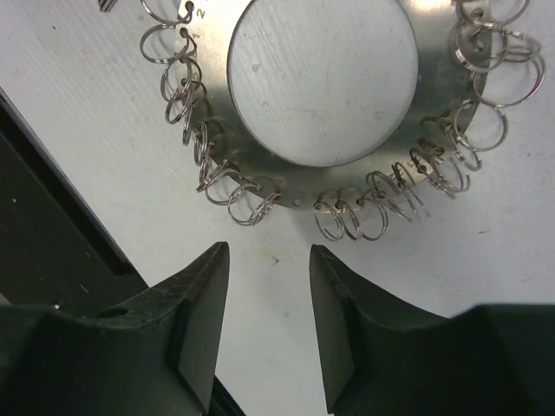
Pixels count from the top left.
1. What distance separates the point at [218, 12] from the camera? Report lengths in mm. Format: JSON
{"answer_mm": 151}
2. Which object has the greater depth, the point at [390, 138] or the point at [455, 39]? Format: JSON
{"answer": "point at [390, 138]"}
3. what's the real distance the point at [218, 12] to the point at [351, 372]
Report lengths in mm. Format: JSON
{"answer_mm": 151}
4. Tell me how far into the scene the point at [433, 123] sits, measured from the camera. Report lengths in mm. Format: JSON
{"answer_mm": 153}
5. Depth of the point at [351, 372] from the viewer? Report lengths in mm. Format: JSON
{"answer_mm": 70}
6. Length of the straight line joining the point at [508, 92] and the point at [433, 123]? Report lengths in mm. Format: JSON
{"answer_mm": 31}
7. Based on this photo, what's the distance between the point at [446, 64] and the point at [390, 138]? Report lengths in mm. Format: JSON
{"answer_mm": 37}
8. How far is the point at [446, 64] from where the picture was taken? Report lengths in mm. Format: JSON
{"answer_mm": 141}
